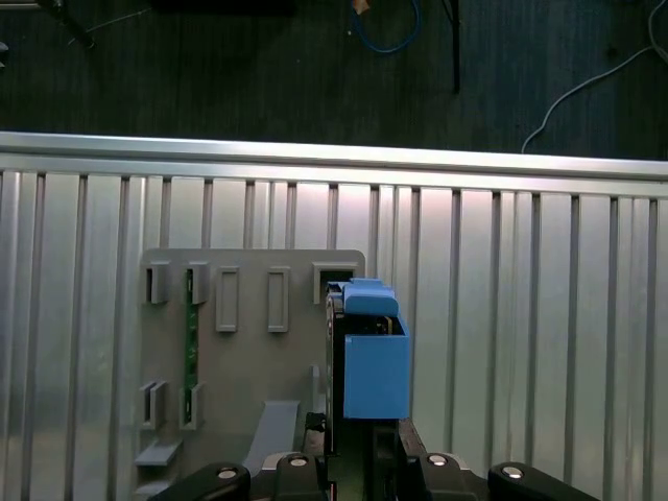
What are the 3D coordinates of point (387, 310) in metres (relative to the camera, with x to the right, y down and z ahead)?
(0.016, 0.017, 0.127)

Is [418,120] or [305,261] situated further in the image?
[418,120]

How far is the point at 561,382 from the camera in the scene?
39.8 cm

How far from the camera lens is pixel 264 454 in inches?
10.41

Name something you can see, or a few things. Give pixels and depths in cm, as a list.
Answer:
- disk (371, 360): 11.9 cm
- fixture plate (252, 314): 37.9 cm

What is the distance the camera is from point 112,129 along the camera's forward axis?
1191mm

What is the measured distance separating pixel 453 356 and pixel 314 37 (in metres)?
1.126

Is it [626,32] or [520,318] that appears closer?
[520,318]

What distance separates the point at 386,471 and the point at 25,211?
0.415m

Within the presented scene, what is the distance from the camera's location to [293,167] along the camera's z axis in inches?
15.50

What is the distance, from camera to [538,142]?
48.68 inches

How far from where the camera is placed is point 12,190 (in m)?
0.383

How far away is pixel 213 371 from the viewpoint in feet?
1.240

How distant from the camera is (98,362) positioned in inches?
15.10

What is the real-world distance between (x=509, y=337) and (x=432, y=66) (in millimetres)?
1061

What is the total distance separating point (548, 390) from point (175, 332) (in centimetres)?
35.9

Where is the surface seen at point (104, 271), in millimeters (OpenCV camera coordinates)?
(-215, 16, 385)
